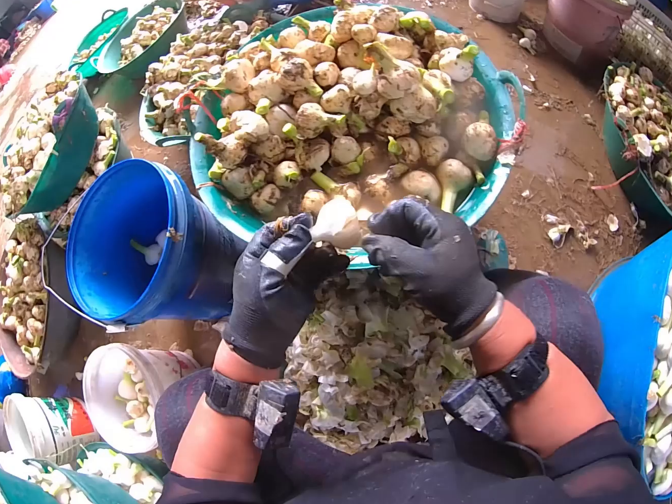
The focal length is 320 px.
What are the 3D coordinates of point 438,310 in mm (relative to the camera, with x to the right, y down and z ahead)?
(78, 44, 229)

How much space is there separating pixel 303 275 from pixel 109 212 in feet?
1.878

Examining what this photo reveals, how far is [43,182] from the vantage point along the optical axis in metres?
0.597

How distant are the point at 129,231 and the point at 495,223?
3.097 ft

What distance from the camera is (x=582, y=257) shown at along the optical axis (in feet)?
2.302

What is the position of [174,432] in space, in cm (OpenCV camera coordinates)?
(-18.2, 21.5, 28.8)

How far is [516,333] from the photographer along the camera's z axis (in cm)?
21.4

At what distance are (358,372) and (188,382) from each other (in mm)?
294

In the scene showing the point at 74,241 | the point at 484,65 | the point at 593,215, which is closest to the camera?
the point at 484,65

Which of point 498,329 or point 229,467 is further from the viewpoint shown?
point 229,467

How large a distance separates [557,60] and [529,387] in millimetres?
1436

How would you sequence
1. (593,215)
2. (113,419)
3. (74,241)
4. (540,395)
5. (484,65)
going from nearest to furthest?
(540,395) → (484,65) → (74,241) → (113,419) → (593,215)

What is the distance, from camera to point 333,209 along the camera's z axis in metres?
0.286

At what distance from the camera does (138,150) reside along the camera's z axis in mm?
1030

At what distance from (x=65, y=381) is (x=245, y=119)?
4.226 feet

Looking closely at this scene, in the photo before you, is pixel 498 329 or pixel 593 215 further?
pixel 593 215

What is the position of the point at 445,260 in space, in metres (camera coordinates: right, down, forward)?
(0.081, 0.007, 0.225)

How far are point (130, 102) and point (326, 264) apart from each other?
4.974 feet

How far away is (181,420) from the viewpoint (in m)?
0.298

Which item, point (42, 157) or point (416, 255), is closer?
point (416, 255)

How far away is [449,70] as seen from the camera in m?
0.424

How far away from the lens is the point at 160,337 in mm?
817

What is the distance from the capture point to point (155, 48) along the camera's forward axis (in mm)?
1056
